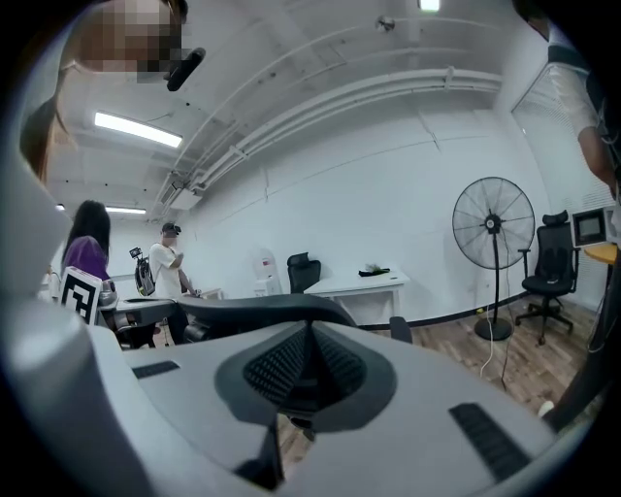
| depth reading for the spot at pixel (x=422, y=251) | 1.3 meters. |
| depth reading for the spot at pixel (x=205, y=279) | 3.1 meters. |
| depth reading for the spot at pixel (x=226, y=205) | 2.6 meters. |
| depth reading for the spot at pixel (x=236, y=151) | 1.7 meters. |
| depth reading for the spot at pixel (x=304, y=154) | 1.9 meters. |
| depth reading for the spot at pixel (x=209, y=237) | 2.9 meters. |
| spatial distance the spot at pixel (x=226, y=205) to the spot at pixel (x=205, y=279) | 1.9 meters. |
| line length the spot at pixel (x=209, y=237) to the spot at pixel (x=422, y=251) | 3.9 meters. |
